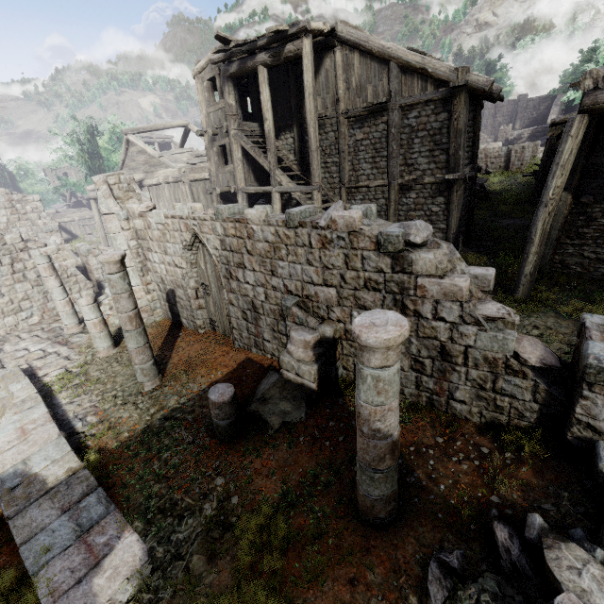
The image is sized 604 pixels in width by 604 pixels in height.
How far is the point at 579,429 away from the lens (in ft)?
14.5

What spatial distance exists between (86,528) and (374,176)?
1434cm

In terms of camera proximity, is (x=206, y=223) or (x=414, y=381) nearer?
(x=414, y=381)

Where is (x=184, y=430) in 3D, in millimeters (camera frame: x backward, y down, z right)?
(-6895, 2941, -2682)

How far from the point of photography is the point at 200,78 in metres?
14.8

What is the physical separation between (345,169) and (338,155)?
30.7 inches

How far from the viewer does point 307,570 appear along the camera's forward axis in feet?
13.2

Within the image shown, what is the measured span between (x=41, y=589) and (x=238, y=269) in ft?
22.1

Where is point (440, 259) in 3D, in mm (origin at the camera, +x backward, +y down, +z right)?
(-4895, -696, 2241)

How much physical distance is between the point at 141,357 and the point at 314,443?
5.23 meters

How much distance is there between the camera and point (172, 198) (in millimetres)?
20438

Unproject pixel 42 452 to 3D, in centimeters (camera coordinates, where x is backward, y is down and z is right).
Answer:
(-650, 324, -558)

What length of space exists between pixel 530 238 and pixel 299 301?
6.94m

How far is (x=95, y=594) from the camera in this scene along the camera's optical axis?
14.1 feet

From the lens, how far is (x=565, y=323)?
787 centimetres

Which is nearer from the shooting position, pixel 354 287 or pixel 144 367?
pixel 354 287

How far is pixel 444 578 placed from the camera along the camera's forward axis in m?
3.59

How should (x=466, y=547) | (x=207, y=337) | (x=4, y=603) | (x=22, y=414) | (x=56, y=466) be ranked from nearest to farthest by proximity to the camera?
(x=466, y=547)
(x=4, y=603)
(x=56, y=466)
(x=22, y=414)
(x=207, y=337)

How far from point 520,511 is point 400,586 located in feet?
6.35

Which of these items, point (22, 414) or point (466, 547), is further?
point (22, 414)

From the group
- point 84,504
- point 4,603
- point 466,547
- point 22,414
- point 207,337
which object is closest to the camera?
point 466,547

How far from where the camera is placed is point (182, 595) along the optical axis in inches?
161

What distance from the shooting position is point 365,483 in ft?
13.2
